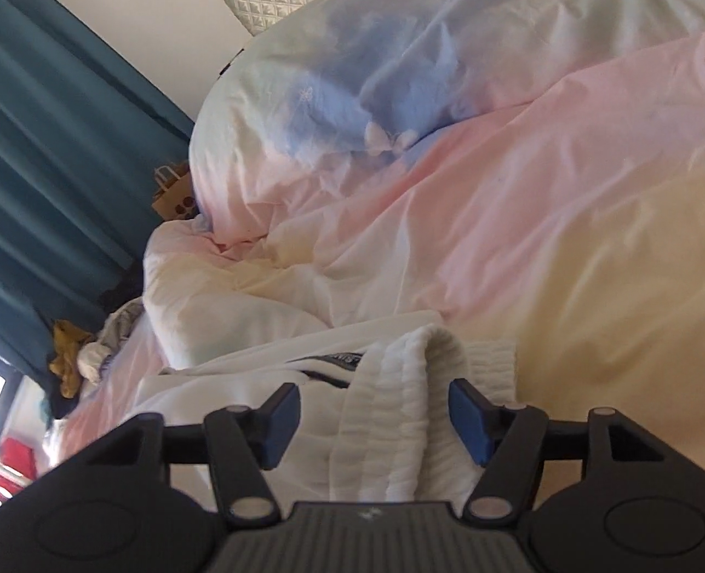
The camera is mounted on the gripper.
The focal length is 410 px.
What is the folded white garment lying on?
The white garment is lying on the bed, on top of the multicoloured bedding.
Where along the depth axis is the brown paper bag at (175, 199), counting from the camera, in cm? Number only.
152.4
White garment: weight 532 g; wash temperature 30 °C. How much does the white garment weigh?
The white garment weighs 532 g.
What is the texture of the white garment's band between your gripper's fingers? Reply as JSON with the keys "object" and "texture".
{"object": "white garment band", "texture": "ribbed"}
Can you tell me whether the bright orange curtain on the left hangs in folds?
The curtain on the left does hang in folds, but it is blue-teal rather than bright orange.
